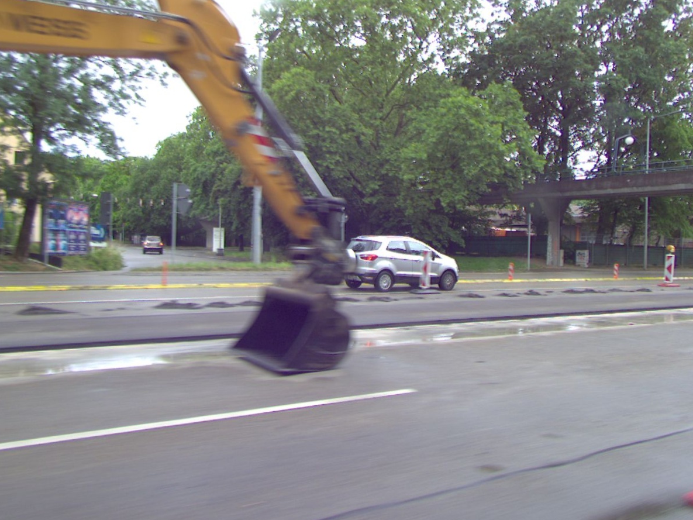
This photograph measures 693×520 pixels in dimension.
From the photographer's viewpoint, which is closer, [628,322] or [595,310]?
[628,322]

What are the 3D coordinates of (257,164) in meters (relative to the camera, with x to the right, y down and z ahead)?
(-1.06, -1.07, 6.68)

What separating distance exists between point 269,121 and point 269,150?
1.06 ft

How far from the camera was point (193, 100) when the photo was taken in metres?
6.42

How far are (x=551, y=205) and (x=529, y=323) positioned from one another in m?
33.4

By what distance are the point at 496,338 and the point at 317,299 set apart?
3.68 metres

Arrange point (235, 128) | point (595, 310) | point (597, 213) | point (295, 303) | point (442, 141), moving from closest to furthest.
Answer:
point (235, 128) → point (295, 303) → point (595, 310) → point (442, 141) → point (597, 213)

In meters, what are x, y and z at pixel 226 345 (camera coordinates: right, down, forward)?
(-1.47, 1.01, 6.94)

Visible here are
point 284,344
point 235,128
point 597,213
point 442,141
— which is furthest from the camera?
point 597,213

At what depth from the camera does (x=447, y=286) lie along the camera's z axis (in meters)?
18.4

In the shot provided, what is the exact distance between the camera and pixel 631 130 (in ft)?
148

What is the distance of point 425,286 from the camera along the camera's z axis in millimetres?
17103

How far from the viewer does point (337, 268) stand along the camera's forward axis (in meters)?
7.31

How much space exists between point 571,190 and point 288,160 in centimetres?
3645

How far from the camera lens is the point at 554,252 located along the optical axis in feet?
141

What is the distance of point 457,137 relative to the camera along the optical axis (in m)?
36.4

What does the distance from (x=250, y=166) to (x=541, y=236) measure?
43332mm

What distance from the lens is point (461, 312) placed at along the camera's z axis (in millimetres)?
12191

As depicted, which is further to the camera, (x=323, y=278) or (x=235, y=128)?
(x=323, y=278)

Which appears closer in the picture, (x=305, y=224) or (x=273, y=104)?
(x=273, y=104)

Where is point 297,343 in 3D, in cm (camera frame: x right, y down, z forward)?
(-58, 93, 668)

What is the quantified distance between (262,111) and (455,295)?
32.7 ft

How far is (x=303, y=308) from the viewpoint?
727 cm
